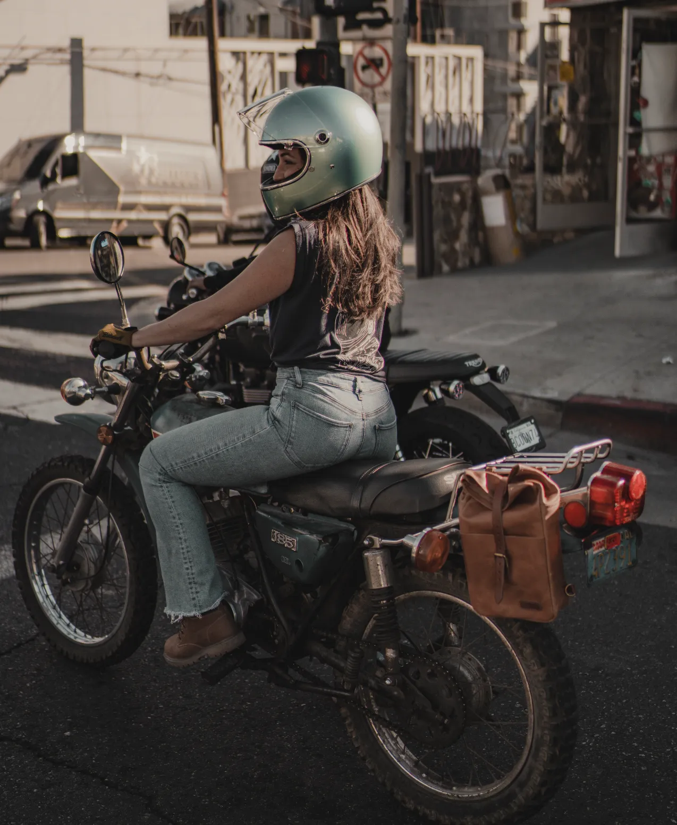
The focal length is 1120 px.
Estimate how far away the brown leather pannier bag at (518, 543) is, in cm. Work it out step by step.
Endpoints: (516, 464), (526, 620)
True span: about 37.6 cm
Apparent span = sqrt((526 - 516)^2 + (620 - 464)^2) = 156 px
Distance from the camera = focal length * true span / apparent span = 1120 * 37.6 / 156 = 269.9 cm
